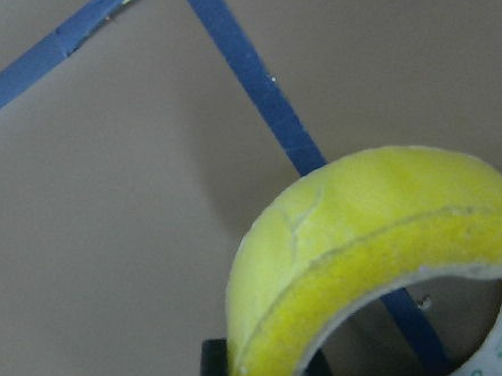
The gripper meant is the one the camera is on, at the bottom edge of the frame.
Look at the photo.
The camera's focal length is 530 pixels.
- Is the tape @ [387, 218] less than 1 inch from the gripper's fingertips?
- No.
